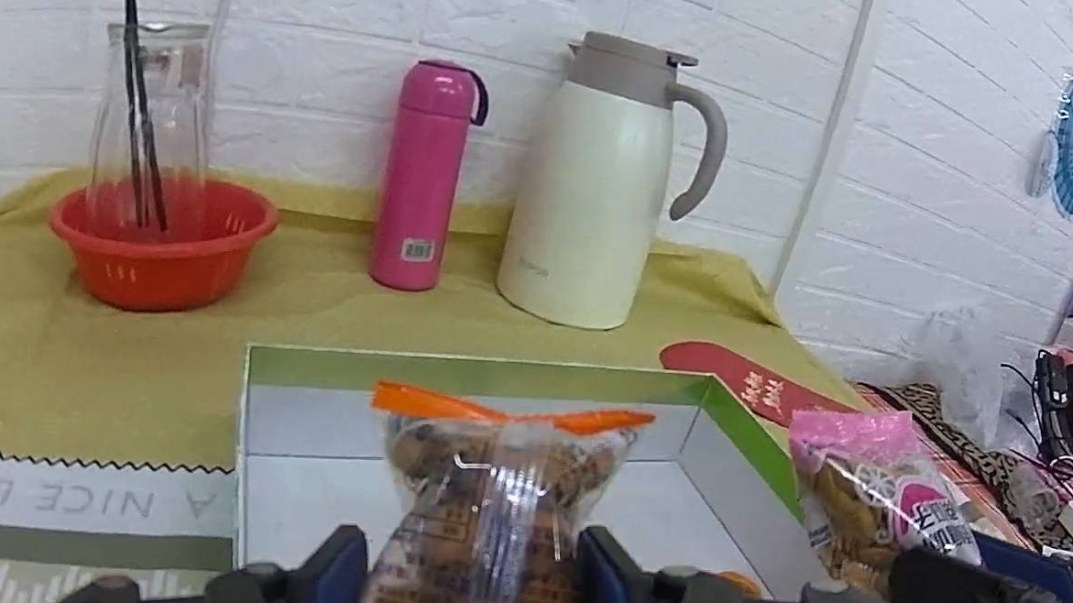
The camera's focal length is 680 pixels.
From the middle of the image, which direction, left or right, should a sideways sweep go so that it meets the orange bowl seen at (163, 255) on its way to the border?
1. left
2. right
1.

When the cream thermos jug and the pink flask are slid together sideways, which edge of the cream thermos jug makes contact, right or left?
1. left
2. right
1.

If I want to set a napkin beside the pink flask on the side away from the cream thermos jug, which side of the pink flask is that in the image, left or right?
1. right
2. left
2.

